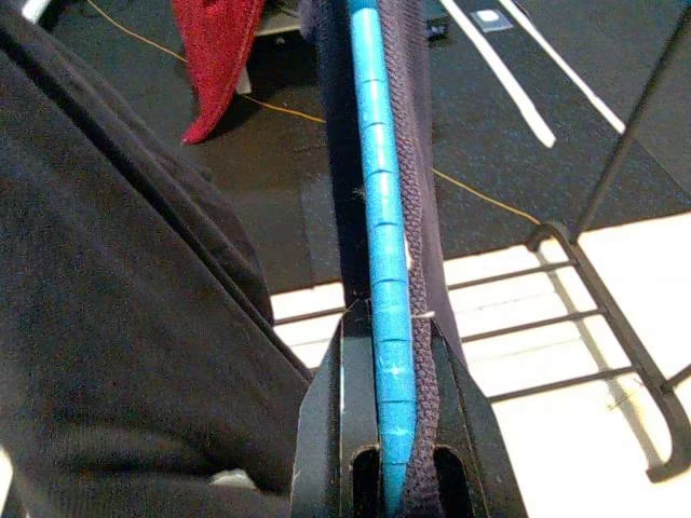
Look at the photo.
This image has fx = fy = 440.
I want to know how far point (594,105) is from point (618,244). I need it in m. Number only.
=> 0.509
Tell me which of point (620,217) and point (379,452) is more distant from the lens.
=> point (620,217)
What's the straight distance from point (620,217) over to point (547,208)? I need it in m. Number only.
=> 0.147
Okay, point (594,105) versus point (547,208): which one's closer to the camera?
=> point (547,208)
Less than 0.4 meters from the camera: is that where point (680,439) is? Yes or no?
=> No
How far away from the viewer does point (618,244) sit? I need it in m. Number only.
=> 0.907
